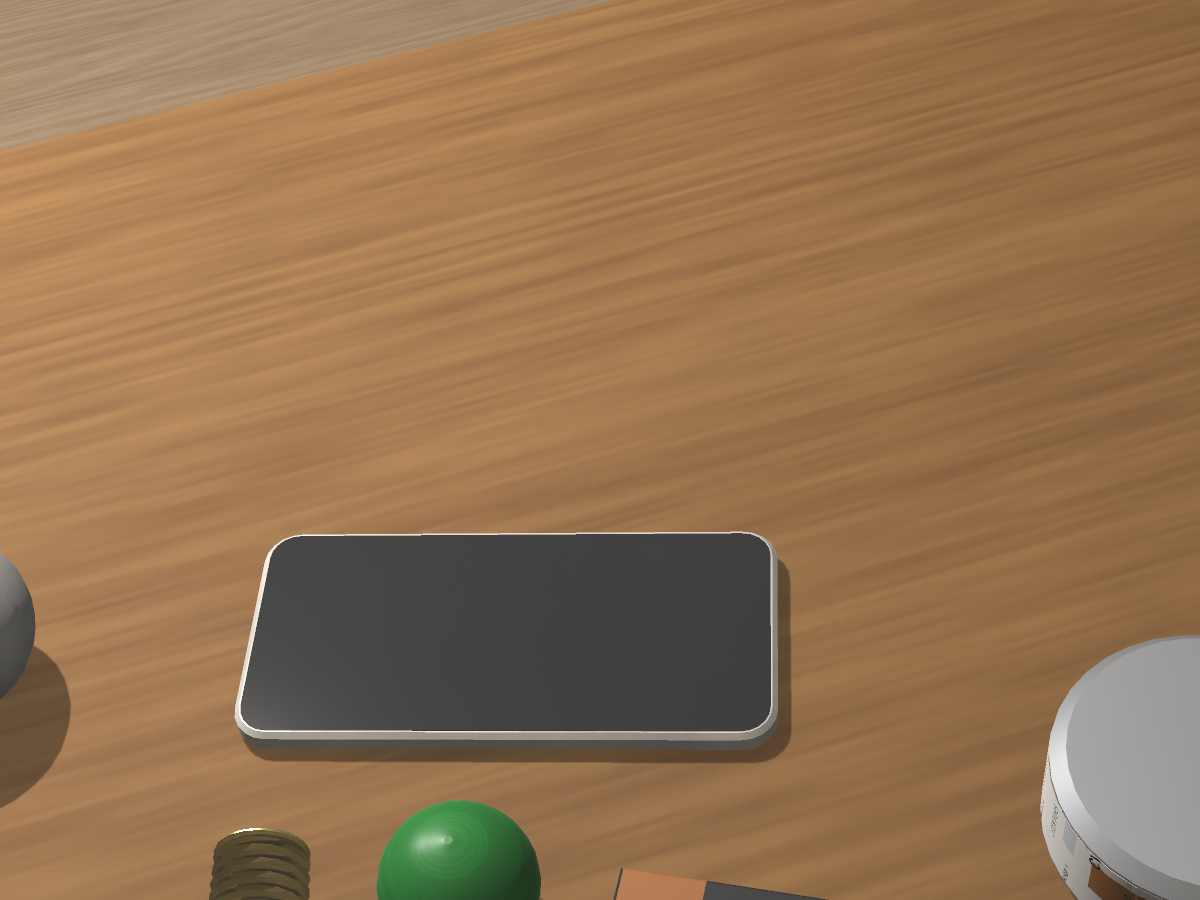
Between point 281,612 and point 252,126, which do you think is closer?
point 281,612

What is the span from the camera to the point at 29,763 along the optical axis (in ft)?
1.994

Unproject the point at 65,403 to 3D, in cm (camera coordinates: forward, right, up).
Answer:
(70.5, -18.0, 1.6)

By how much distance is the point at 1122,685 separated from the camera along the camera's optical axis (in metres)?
0.556

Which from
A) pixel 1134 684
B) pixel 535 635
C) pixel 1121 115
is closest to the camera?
pixel 1134 684

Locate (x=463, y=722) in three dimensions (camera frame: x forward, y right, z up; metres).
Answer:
(0.596, -0.039, -0.078)

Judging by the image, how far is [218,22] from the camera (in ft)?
6.297

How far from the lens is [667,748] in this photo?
0.592 meters

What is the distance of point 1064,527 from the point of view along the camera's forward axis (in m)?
0.638

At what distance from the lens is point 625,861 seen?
57.1cm

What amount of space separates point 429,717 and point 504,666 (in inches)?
1.06

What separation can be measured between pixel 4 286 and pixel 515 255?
18.4 centimetres

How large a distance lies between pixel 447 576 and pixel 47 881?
144mm

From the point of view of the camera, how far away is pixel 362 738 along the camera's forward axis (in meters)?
0.597

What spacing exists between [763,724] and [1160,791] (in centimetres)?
11.2

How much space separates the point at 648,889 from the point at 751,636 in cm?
10.8

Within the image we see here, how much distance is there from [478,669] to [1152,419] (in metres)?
0.230

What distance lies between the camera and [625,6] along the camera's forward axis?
32.69 inches

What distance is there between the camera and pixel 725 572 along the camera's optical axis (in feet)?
2.051

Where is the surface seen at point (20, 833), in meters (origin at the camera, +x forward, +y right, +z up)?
(0.592, -0.164, -0.109)

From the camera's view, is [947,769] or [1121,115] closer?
[947,769]

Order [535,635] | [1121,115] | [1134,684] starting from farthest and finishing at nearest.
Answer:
[1121,115]
[535,635]
[1134,684]
